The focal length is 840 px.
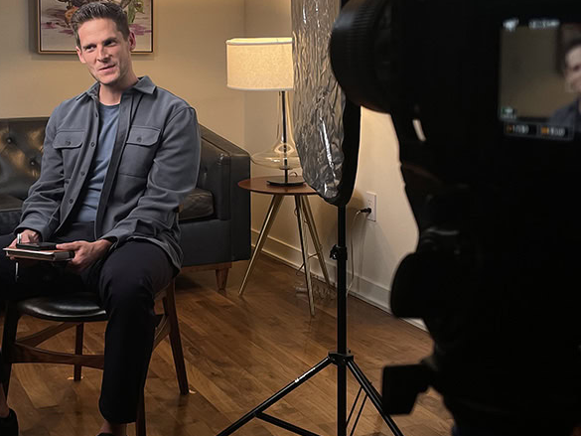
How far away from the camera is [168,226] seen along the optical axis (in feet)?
7.60

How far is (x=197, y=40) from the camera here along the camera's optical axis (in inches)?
180

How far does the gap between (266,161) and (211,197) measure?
407 mm

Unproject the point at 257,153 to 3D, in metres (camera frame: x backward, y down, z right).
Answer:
(-4.67, -0.36, -0.18)

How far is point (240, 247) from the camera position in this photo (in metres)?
3.82

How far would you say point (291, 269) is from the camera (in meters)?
4.26

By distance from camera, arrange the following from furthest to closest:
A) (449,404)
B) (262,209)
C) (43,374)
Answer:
(262,209) > (43,374) > (449,404)

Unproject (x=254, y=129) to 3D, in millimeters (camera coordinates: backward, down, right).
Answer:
(-4667, -495, -200)

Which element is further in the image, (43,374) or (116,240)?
(43,374)

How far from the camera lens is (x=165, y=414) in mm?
2469

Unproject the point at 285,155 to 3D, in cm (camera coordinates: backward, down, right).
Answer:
(-365, -27, -2)

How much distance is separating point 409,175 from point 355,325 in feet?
9.20

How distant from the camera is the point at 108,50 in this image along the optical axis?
2360 millimetres

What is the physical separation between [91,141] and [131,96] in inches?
7.0

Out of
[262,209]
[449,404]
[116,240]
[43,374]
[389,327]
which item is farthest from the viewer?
[262,209]

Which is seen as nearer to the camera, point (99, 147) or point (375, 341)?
point (99, 147)

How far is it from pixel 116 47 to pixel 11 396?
1.12m

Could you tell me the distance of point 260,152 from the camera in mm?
4633

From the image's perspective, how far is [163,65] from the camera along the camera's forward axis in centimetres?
449

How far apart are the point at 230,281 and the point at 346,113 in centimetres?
248

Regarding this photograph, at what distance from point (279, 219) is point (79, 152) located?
2.16 m

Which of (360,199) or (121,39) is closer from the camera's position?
(121,39)

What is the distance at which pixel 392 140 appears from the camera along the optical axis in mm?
3496
